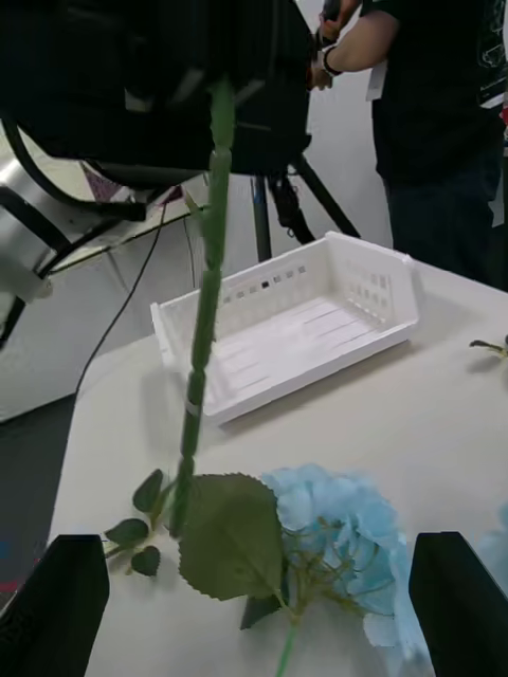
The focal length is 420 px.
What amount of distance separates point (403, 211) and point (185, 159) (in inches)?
48.57

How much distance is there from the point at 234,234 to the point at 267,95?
2.027m

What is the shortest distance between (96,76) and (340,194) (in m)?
2.218

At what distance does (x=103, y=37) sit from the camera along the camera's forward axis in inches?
5.67

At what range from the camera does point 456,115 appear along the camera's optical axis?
3.359 ft

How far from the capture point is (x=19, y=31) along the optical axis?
0.134 m

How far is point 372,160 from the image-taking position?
2.146 m

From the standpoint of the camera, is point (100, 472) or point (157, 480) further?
point (100, 472)

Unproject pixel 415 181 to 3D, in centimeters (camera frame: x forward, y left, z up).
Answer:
(116.8, -47.1, 44.9)

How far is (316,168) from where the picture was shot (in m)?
2.101

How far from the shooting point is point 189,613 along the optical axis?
0.361m

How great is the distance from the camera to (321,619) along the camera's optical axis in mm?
324

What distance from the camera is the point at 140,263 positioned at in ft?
6.871

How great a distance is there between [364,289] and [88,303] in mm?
1749

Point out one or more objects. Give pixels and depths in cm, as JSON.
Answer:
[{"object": "broad leaf", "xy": [233, 534], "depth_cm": 29.9}]

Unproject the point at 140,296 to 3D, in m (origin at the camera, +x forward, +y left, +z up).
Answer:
(2.167, 0.564, 0.225)

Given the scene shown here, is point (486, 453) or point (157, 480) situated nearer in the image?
point (486, 453)

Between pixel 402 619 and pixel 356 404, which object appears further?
pixel 356 404
